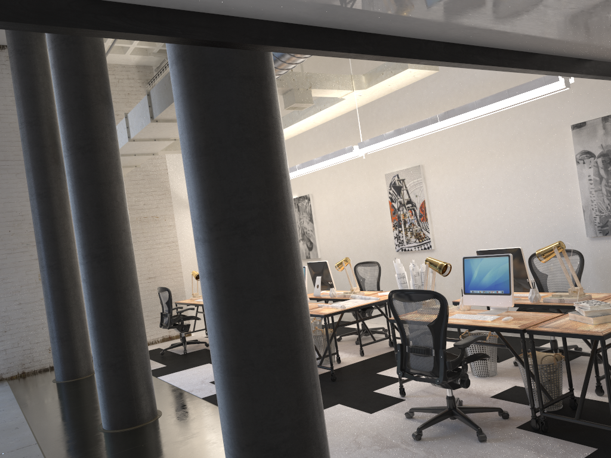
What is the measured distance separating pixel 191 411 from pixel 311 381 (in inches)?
123

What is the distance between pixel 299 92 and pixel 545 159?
2.82 meters

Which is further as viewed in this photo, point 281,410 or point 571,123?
point 571,123

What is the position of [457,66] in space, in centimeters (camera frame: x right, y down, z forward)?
(64, -73, 225)

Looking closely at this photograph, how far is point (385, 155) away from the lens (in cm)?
795

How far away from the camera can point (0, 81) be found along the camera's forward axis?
28.5 ft

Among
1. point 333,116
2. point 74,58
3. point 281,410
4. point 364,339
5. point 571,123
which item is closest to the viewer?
point 281,410

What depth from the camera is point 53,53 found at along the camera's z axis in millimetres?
5080

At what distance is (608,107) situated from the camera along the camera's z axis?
523 centimetres

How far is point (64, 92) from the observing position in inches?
199

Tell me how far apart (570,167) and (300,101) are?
2.95 metres

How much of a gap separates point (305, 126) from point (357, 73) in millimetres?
1524

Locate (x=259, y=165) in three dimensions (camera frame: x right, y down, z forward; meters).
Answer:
(-0.22, -0.34, 2.49)

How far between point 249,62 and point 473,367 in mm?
3841

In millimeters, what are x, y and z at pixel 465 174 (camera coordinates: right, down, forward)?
(2045, -804, 6778)

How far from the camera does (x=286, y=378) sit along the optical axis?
2487 mm

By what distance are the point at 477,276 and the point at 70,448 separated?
3878 mm

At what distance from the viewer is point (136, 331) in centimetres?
518

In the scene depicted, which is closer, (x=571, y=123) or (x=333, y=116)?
(x=571, y=123)

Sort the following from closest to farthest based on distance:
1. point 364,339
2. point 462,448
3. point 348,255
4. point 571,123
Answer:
point 462,448 → point 571,123 → point 364,339 → point 348,255

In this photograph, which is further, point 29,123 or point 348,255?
point 348,255

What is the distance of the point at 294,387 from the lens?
8.21 feet

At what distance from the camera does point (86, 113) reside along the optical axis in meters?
5.05
